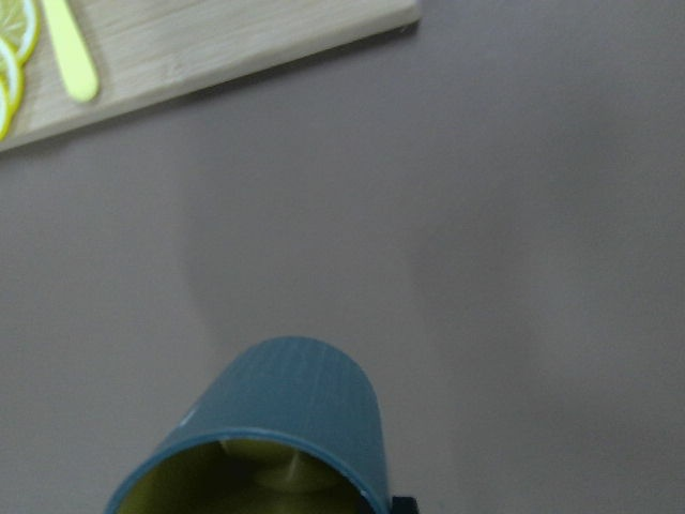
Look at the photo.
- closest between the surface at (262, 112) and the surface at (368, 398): the surface at (368, 398)
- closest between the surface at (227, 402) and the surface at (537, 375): the surface at (227, 402)
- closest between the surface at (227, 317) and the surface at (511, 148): the surface at (511, 148)
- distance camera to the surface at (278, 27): 27.3 cm
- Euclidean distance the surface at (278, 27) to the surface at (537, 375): 23.6 cm
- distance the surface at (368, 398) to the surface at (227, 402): 5.7 cm
